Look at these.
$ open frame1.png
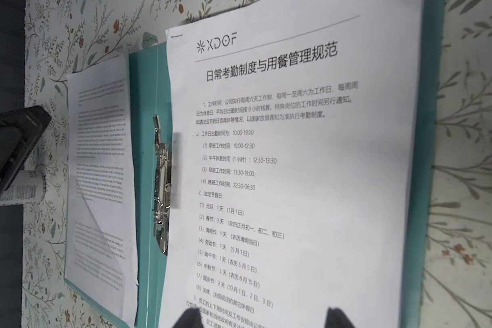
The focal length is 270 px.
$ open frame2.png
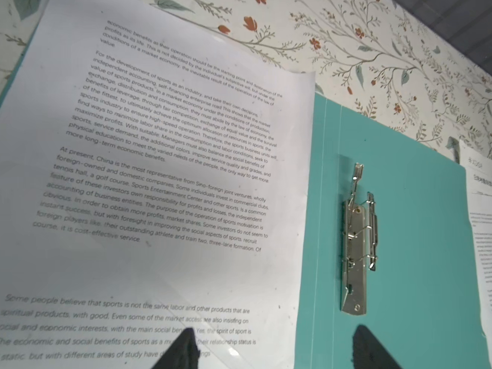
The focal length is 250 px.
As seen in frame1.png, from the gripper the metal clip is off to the left.
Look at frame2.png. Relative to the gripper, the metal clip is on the right.
